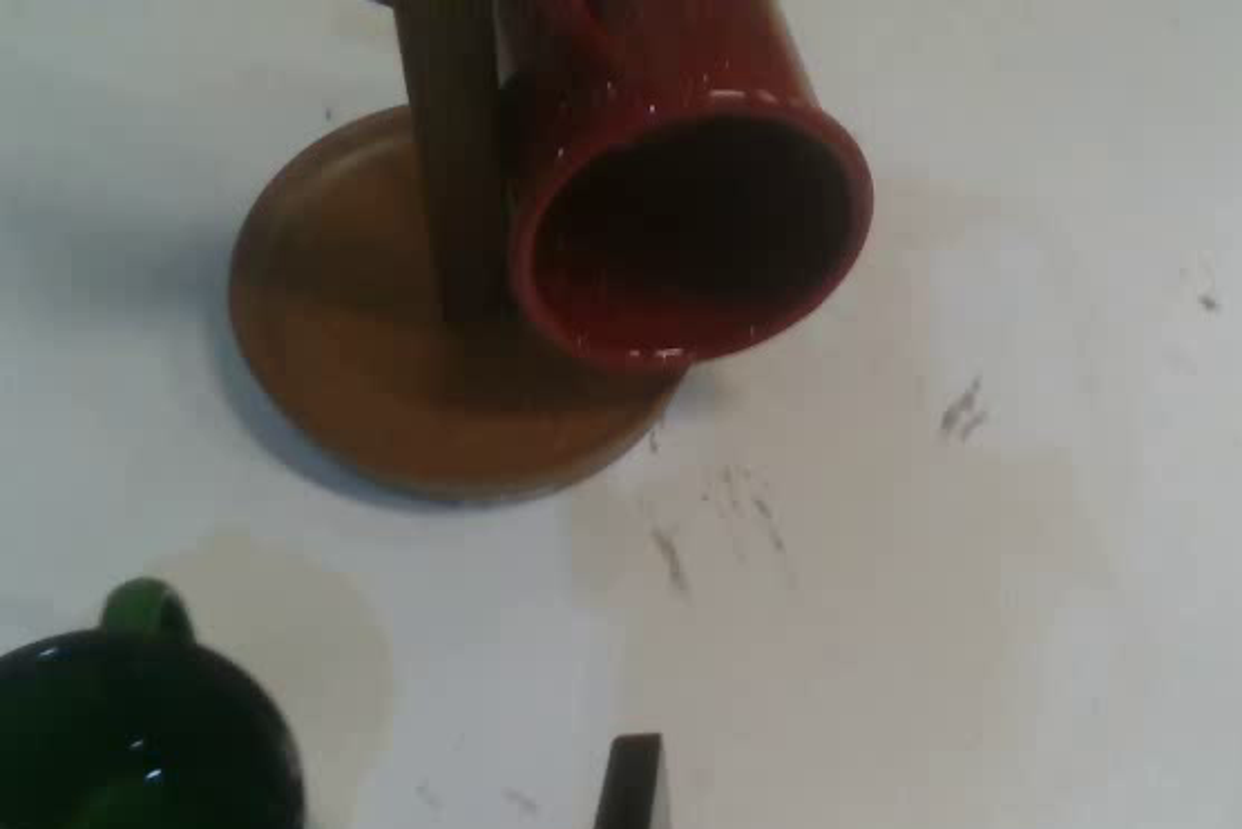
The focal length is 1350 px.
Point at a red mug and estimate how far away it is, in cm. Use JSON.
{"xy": [693, 206], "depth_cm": 41.0}
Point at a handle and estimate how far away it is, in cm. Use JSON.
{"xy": [141, 608], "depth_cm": 32.7}
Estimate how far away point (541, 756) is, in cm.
37.7
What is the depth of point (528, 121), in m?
0.340
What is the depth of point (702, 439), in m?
0.427
